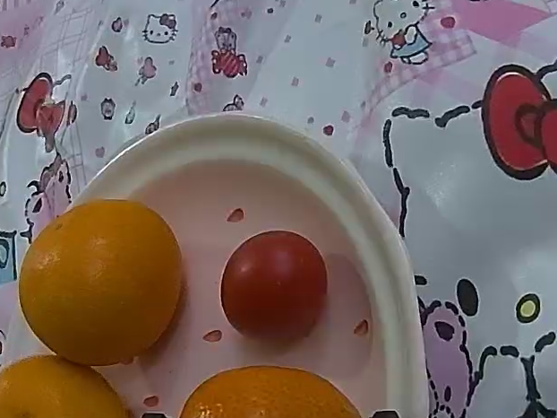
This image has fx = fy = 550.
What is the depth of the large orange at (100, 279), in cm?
19.8
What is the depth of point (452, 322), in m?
0.142
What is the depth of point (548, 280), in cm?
12.3
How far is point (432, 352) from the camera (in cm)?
14.5
